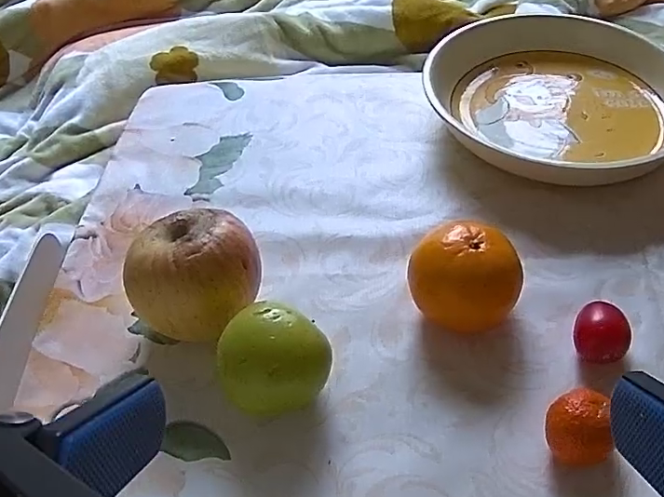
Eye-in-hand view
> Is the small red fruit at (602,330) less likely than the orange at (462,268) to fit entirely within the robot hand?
No
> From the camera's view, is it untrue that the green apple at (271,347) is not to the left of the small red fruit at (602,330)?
Yes
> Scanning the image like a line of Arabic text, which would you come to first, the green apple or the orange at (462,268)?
The orange
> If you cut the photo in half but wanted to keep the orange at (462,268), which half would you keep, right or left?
Right
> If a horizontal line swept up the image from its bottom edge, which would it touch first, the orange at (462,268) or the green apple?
The green apple
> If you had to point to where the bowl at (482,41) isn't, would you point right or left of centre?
Left
